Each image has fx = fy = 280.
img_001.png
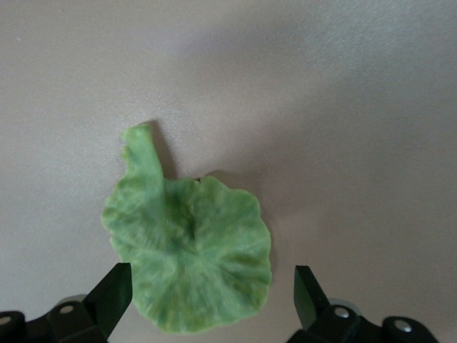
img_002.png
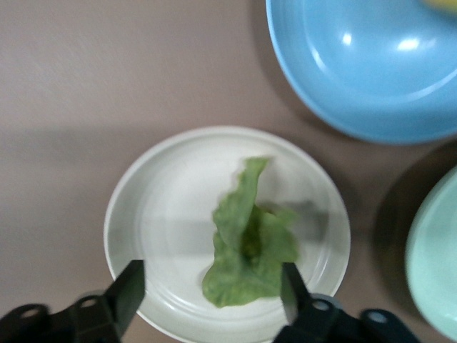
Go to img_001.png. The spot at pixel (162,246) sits 181 mm from the camera.
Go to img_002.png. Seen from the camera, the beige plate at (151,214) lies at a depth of 231 mm.
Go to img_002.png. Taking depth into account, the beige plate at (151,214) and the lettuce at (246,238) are 82 mm apart.
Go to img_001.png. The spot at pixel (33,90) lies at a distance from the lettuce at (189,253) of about 138 mm.
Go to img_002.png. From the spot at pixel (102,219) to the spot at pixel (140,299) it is 120 mm.
